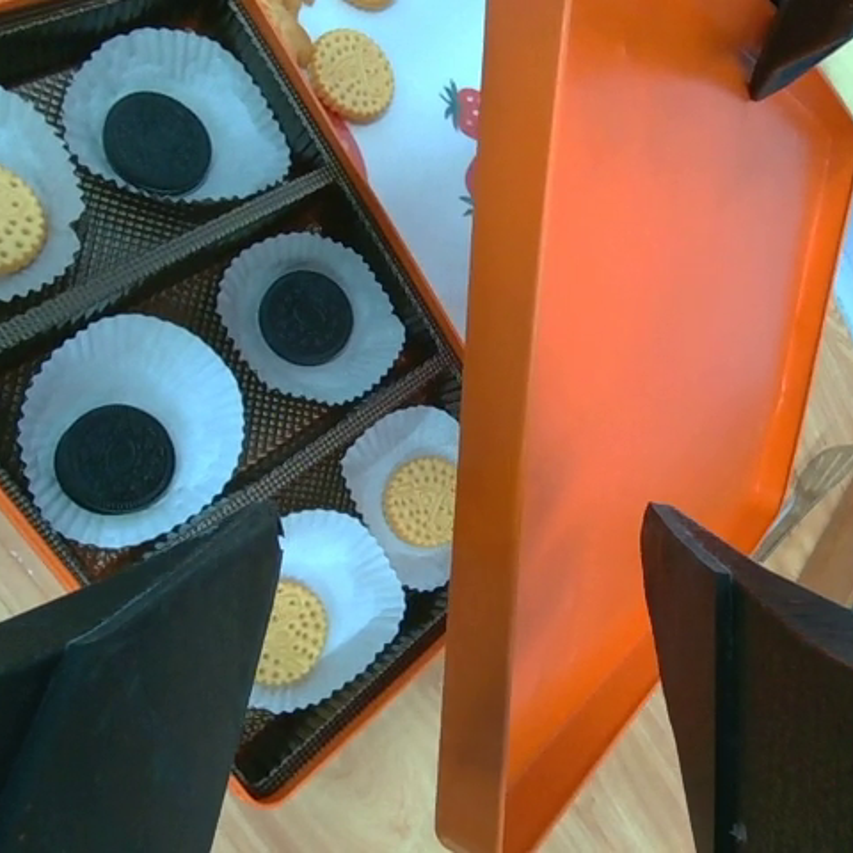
Prompt: Is the fingertip distance to the brown insert at 123,269 shorter than 10 centimetres?
Response: no

